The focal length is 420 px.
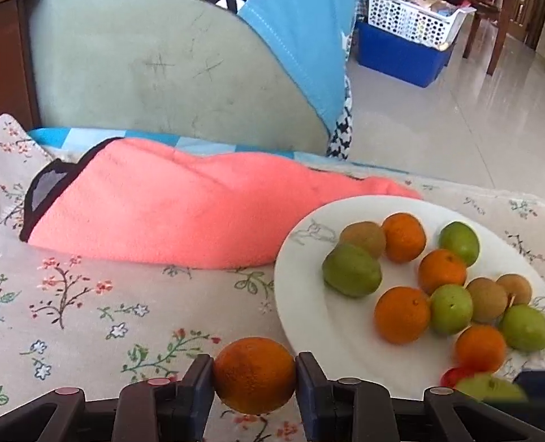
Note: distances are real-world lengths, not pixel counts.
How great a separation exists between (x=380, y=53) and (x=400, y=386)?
1.692 meters

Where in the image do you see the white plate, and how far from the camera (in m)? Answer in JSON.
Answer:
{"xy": [302, 290], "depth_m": 0.236}

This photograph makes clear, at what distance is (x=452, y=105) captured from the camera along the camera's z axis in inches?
60.69

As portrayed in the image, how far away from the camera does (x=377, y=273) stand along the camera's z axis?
23.8 centimetres

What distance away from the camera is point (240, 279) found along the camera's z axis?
258mm

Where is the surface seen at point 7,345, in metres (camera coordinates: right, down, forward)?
(-0.146, 0.065, 0.192)

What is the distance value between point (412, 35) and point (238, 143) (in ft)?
4.707

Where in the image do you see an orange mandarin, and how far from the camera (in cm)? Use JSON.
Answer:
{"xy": [254, 375], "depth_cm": 12.7}

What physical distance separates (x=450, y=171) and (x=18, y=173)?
3.514 ft

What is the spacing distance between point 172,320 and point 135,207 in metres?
0.082

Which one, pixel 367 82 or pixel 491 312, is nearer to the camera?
pixel 491 312

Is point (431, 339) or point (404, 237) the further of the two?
point (404, 237)

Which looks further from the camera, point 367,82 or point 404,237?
point 367,82

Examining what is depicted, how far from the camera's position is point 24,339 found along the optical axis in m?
0.197

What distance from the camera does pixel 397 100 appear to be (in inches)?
57.63

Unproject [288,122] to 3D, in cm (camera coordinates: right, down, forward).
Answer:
(1.5, -9.4, 39.3)

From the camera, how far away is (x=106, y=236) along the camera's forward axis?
24.7cm

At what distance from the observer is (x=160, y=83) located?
385 millimetres

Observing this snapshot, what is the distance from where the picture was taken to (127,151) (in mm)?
295

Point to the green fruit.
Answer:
(489, 387)

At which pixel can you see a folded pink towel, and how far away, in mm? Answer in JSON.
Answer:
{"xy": [189, 205], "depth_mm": 269}
